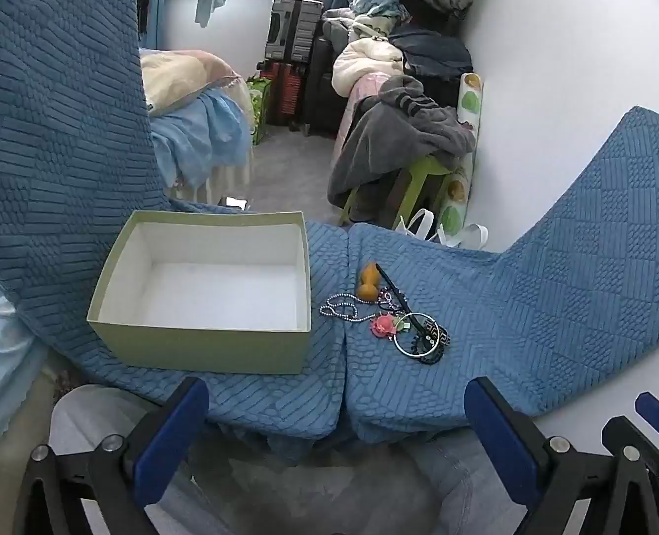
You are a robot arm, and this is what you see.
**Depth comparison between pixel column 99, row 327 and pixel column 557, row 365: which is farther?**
pixel column 557, row 365

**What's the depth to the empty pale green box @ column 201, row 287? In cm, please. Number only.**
42

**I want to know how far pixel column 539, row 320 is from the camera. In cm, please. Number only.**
46

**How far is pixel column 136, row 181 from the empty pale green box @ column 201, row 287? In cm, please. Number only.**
21

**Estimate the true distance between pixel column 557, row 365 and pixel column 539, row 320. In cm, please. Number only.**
10

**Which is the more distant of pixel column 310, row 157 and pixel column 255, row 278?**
pixel column 310, row 157

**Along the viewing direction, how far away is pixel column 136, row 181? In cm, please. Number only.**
40

